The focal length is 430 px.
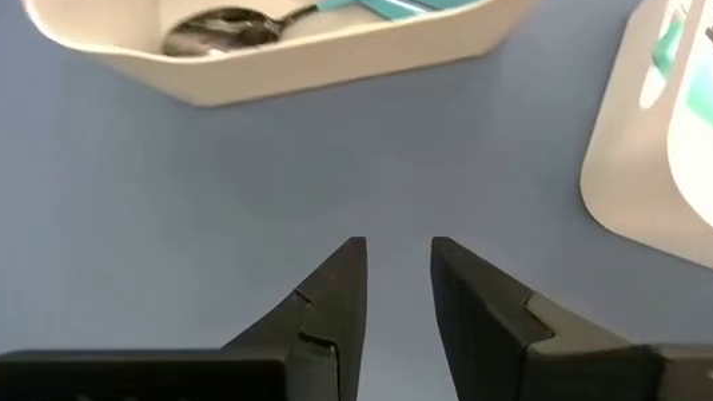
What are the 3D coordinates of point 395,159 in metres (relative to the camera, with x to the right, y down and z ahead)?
(0.019, -0.020, 0.213)

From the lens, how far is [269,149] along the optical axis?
0.219 metres

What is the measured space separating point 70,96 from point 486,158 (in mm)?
218

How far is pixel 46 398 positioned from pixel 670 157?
0.487 feet

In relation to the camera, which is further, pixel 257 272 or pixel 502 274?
pixel 257 272

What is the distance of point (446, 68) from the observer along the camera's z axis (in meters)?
0.216

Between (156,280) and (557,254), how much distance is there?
0.192 metres

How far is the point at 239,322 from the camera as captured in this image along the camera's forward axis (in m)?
0.209

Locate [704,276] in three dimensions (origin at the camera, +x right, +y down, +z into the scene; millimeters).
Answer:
(160, 35, 194)

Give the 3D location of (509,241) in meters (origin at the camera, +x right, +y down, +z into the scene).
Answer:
(0.072, 0.019, 0.203)

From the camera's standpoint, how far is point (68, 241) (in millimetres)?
221

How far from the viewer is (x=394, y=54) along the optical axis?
190 millimetres

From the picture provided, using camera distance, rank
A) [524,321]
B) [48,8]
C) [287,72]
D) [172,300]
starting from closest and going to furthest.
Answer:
[524,321], [48,8], [287,72], [172,300]

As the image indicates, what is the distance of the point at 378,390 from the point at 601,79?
0.184 metres

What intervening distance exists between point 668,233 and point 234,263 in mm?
185

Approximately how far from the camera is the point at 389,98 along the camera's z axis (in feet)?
0.710

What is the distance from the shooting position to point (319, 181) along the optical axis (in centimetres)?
21.5

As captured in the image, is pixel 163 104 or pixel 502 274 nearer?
pixel 502 274

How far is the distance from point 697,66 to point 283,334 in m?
0.174

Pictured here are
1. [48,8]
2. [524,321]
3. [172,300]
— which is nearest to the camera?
[524,321]

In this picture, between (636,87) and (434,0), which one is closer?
(636,87)

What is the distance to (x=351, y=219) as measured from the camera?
0.692ft

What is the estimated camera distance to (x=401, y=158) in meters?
0.213
